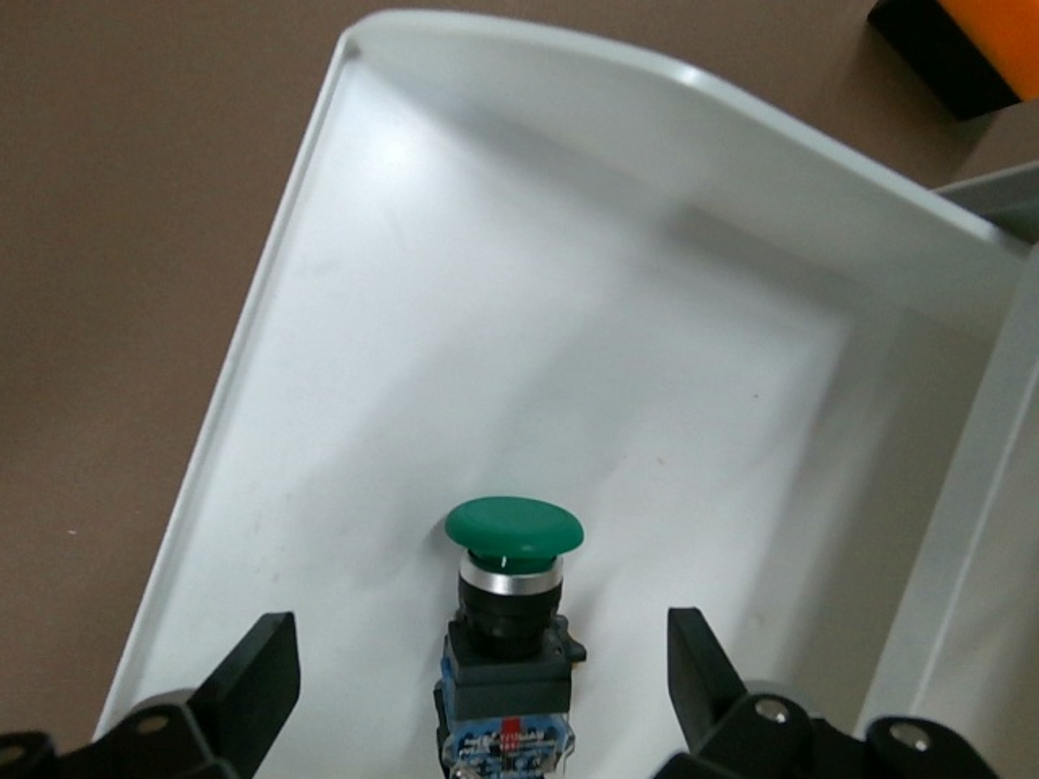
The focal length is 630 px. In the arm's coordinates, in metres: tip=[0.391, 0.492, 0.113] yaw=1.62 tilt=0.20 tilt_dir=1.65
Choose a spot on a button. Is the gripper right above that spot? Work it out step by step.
Button: pixel (508, 625)
Spot straight below the gripper: (479, 612)
Gap right in the image ~ 0.008 m
Gap up in the image ~ -0.003 m
Image right, in the arm's axes = (cos(yaw), sin(yaw)) = (cos(1.62), sin(1.62)) = (-0.049, 0.999)
Image up, in the arm's axes = (-sin(yaw), cos(yaw)) = (-0.999, -0.049)
Move = gap right * image right + gap up * image up = 0.008 * (-0.049, 0.999) + (-0.003) * (-0.999, -0.049) = (0.003, 0.008) m
Goal = tip + move = (0.391, 0.492) + (0.003, 0.008) = (0.394, 0.500) m
Length of the move = sqrt(0.003**2 + 0.008**2) = 0.009 m
Lined up (within 0.02 m)? 0.009 < 0.02, so yes
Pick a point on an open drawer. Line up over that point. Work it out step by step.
Open drawer: pixel (406, 323)
Spot straight below the gripper: (479, 612)
Gap right in the image ~ -0.015 m
Gap up in the image ~ 0.078 m
Image right, in the arm's axes = (cos(yaw), sin(yaw)) = (cos(1.62), sin(1.62)) = (-0.049, 0.999)
Image up, in the arm's axes = (-sin(yaw), cos(yaw)) = (-0.999, -0.049)
Move = gap right * image right + gap up * image up = -0.015 * (-0.049, 0.999) + 0.078 * (-0.999, -0.049) = (-0.077, -0.019) m
Goal = tip + move = (0.391, 0.492) + (-0.077, -0.019) = (0.314, 0.473) m
Length of the move = sqrt((-0.077)**2 + (-0.019)**2) = 0.079 m
Lined up before the move (within 0.02 m)? 0.079 >= 0.02, so no
